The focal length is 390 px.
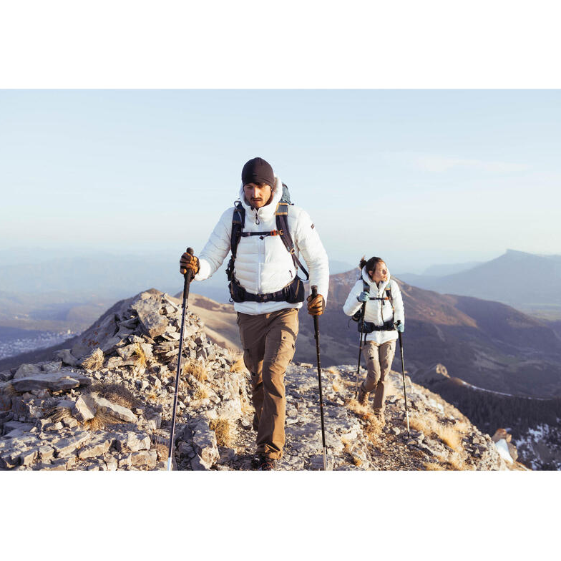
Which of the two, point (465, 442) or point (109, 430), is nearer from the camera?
point (109, 430)

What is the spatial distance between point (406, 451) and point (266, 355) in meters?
4.48

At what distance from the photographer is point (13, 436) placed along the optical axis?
4.86m

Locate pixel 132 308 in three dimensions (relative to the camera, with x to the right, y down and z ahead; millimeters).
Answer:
(-3252, 602, 8452)

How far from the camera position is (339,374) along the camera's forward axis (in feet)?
46.0

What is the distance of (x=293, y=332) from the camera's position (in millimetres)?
4958

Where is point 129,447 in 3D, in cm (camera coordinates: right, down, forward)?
(-186, 205, 475)

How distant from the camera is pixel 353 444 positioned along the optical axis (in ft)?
22.2

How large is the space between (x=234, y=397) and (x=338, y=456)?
235cm

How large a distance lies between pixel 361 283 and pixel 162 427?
4.96m

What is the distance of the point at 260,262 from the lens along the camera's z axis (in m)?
4.82

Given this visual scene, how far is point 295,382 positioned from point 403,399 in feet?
11.4

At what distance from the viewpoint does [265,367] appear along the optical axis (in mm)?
4674

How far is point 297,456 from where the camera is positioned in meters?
5.55

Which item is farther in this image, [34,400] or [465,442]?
[465,442]

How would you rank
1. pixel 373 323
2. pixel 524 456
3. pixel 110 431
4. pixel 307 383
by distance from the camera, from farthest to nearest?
pixel 524 456 → pixel 307 383 → pixel 373 323 → pixel 110 431

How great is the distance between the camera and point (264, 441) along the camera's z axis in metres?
4.77

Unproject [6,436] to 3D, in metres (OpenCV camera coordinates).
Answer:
(-3.47, 1.97, 4.88)

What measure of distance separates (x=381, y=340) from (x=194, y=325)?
428 cm

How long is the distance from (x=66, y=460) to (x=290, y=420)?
387 cm

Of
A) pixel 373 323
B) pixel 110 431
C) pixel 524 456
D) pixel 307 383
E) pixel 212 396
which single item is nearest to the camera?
pixel 110 431

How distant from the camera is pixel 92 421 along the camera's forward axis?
519 cm

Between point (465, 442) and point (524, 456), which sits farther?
point (524, 456)
